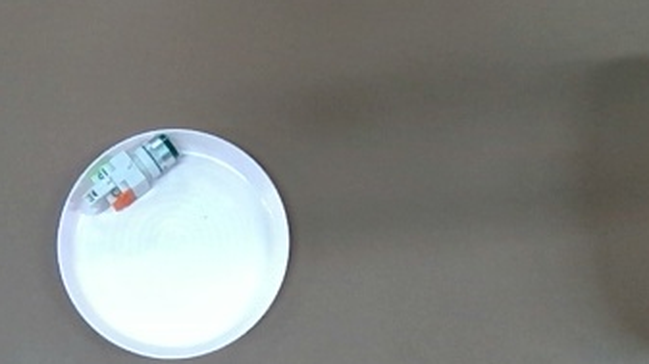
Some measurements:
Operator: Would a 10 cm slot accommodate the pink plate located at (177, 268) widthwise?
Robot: no
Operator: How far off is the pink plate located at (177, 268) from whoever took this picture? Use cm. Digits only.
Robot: 61
